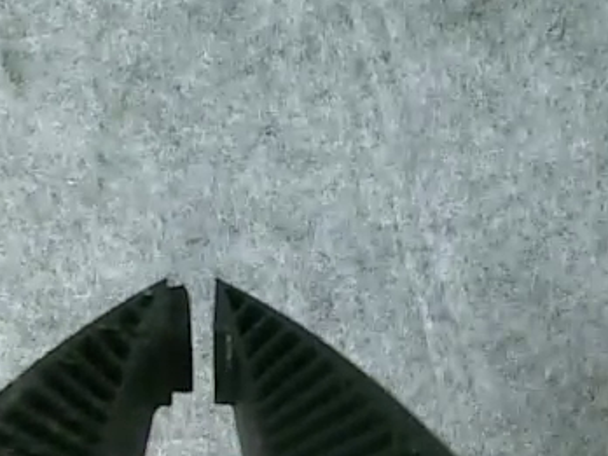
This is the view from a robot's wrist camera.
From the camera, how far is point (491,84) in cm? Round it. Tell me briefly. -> The range from the camera to point (491,84) is 21 centimeters.
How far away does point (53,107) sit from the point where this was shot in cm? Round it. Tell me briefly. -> In this image, the depth of point (53,107) is roughly 21 centimeters.
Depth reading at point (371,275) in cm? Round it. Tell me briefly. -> Along the camera's viewing axis, point (371,275) is 22 centimeters out.
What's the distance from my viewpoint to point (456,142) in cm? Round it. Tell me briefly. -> From the viewpoint of this photo, point (456,142) is 21 centimeters away.
